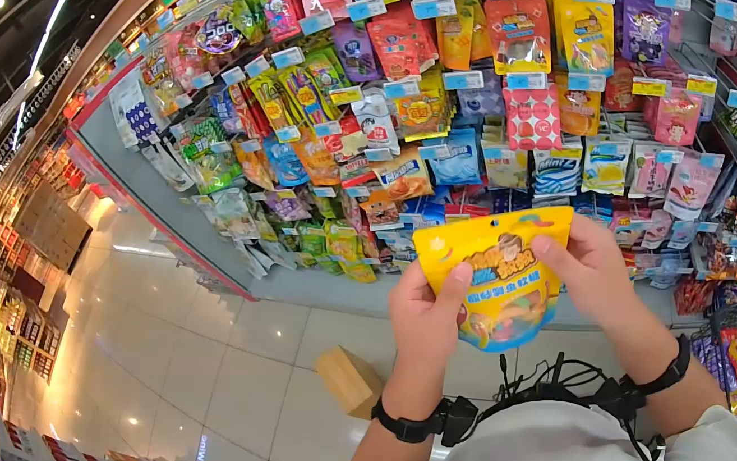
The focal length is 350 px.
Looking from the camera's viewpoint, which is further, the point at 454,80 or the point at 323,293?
the point at 323,293

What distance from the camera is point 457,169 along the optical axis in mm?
1018

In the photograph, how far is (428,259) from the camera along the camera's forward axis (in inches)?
11.24

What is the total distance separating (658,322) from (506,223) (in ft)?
0.63

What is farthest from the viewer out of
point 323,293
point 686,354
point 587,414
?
point 323,293

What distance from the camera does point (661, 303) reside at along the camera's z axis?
106.0 centimetres

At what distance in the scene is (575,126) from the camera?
2.403 feet

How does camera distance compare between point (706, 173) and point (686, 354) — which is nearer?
point (686, 354)

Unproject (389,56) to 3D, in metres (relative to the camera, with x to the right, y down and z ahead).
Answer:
(0.037, -0.392, 0.711)

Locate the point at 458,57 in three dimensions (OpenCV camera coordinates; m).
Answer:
(0.195, -0.401, 0.705)

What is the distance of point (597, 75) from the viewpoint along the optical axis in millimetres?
533

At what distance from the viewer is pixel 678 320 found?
96.9 cm

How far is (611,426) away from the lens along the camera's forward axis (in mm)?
295

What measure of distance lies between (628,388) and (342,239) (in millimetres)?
1294

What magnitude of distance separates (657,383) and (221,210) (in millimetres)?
1741

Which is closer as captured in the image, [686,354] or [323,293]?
[686,354]

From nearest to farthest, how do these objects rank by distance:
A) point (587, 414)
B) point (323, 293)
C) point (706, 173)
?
1. point (587, 414)
2. point (706, 173)
3. point (323, 293)

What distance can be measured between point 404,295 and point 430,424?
158 millimetres

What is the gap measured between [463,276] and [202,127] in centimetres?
115.2

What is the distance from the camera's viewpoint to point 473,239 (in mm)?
273

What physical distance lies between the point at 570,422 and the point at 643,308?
212mm

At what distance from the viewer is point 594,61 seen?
0.54 metres

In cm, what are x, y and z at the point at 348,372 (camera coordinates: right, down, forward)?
(-9.1, 55.6, 128.3)
